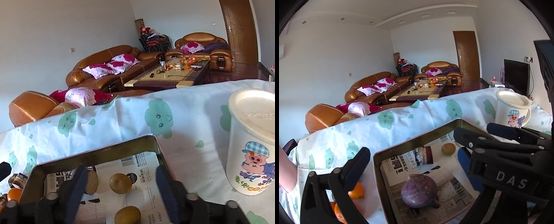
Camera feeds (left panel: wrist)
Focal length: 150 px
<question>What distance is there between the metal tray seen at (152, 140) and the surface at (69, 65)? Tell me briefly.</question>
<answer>I'd say 2.82 m.</answer>
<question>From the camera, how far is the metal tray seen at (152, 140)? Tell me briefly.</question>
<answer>About 0.19 m.</answer>
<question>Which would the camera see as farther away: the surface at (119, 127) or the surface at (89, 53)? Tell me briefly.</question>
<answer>The surface at (89, 53) is deeper.</answer>
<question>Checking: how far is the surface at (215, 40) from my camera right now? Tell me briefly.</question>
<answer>Depth: 2.94 m.</answer>
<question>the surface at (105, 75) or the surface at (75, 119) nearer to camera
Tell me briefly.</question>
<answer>Pretty sure it's the surface at (75, 119).</answer>
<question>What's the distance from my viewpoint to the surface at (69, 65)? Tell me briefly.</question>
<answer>The surface at (69, 65) sits about 2.50 m away.</answer>
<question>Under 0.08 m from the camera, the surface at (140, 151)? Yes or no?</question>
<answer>No.</answer>
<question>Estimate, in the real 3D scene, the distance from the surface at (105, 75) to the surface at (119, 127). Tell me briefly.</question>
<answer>roughly 2.17 m</answer>
